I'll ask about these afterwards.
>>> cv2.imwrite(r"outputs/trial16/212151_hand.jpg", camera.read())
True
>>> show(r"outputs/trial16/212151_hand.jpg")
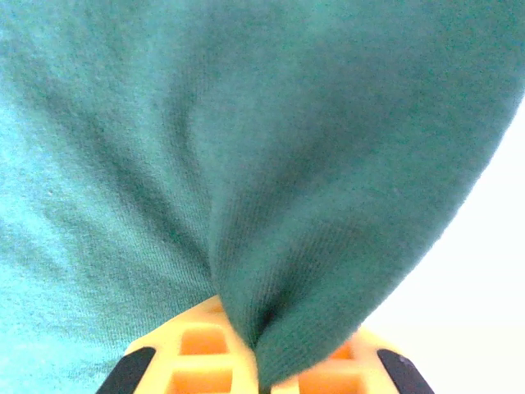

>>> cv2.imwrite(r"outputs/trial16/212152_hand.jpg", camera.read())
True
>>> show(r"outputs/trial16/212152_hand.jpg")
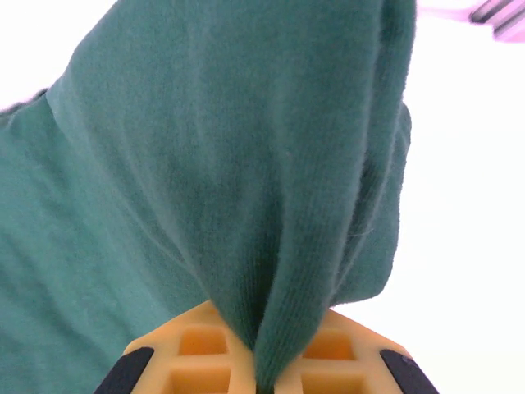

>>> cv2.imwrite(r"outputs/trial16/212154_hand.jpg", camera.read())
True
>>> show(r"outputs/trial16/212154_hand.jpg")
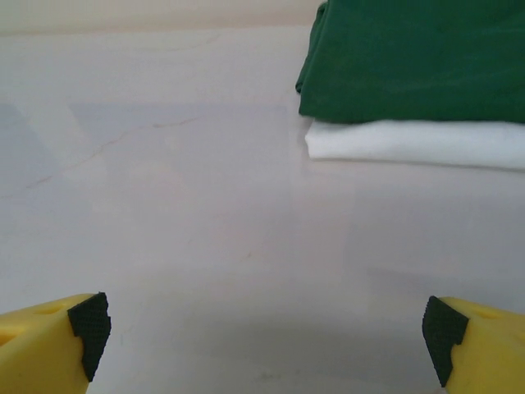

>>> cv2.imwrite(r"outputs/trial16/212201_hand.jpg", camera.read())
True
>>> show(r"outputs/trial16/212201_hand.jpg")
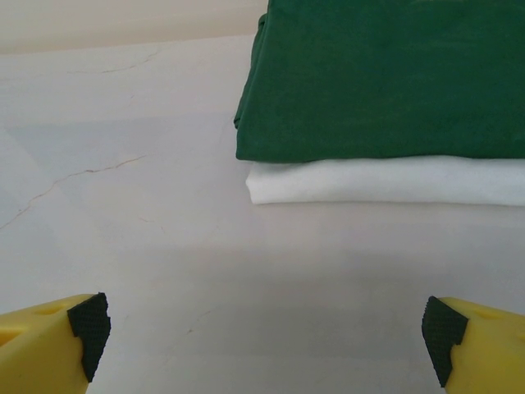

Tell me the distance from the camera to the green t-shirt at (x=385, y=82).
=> 0.24 metres
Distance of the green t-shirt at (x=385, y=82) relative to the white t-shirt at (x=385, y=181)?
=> 0.09 metres
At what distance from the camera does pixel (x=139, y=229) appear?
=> 0.21 metres
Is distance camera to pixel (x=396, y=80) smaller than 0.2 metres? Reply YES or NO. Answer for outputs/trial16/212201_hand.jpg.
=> NO
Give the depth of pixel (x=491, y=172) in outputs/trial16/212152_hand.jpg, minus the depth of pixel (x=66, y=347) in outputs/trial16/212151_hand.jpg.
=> 0.21 metres
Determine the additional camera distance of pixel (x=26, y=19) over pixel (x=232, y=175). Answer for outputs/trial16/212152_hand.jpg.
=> 0.18 metres
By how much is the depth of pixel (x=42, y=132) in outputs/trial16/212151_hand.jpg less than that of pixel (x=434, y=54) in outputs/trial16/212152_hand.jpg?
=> 0.23 metres
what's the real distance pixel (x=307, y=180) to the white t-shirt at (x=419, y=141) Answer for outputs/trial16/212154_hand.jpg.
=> 0.08 metres
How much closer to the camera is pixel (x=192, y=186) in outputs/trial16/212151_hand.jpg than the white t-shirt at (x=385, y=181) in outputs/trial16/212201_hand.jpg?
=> 0.11 metres
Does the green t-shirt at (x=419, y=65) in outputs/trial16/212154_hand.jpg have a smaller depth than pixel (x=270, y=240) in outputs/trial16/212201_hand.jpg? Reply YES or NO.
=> NO
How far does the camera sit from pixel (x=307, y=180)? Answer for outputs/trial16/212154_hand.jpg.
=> 0.21 metres
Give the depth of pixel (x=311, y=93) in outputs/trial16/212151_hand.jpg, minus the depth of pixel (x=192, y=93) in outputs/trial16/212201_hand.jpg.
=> -0.23 metres
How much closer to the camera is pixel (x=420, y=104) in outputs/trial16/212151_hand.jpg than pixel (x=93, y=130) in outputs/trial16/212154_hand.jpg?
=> 0.20 metres
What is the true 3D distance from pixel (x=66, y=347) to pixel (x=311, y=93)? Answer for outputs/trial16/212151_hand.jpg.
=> 0.11 metres
